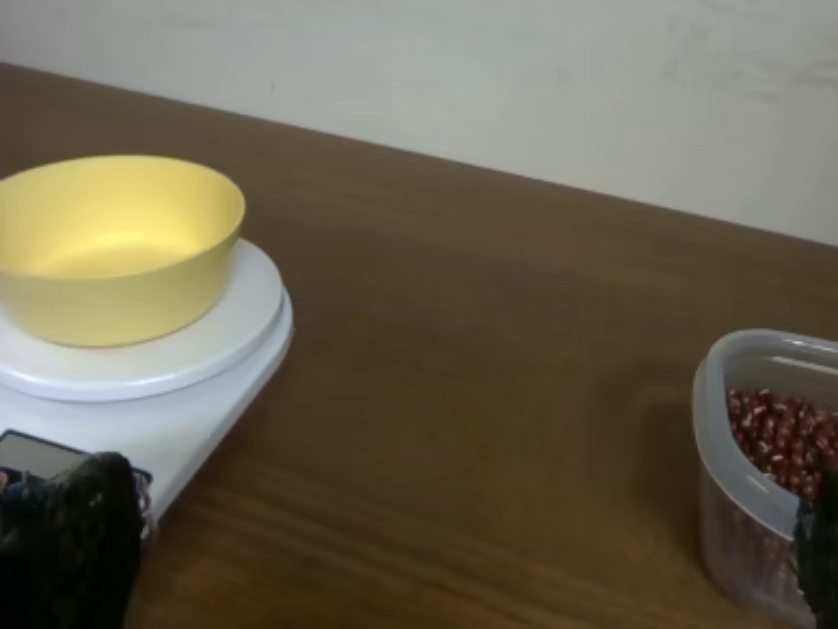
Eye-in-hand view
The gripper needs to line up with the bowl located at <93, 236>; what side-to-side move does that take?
left by 8.1 in

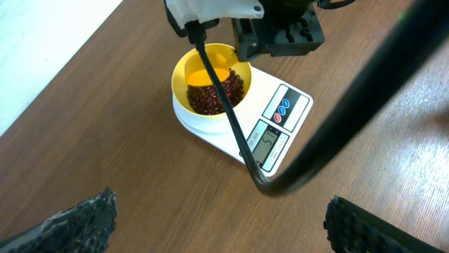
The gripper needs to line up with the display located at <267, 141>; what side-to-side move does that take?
right by 2.7 in

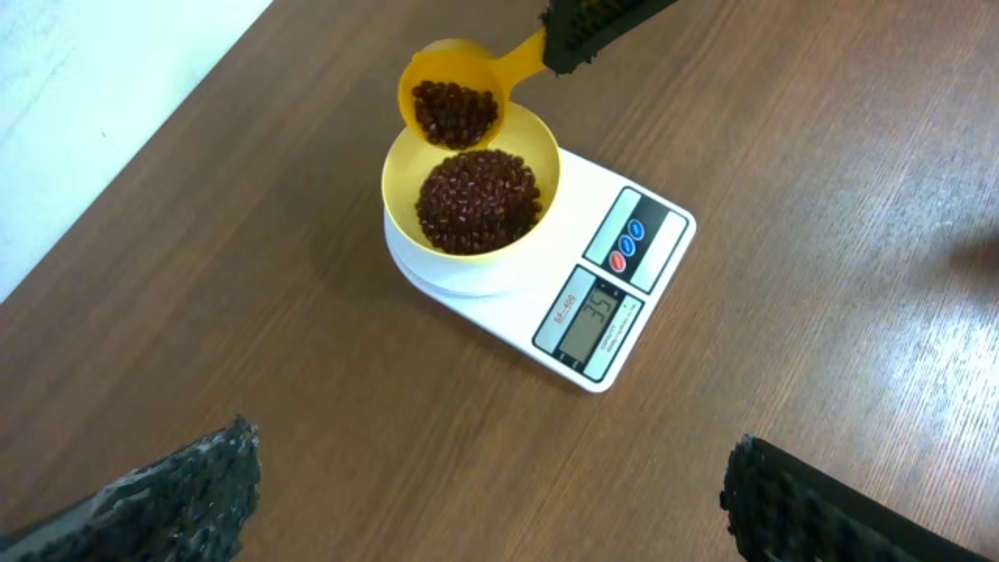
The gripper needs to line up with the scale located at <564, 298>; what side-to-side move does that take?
right by 1.8 in

